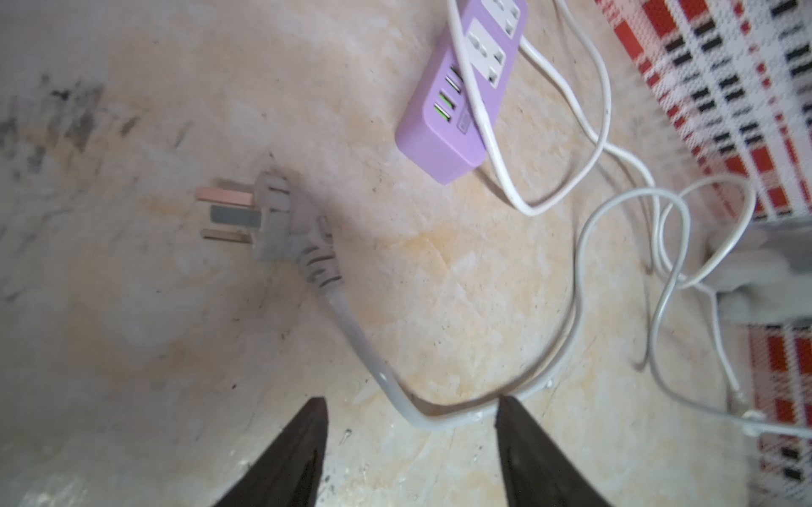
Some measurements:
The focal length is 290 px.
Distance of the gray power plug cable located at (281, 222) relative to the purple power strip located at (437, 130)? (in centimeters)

Approximately 9.6 cm.

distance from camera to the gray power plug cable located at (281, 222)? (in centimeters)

Approximately 12.7 cm.

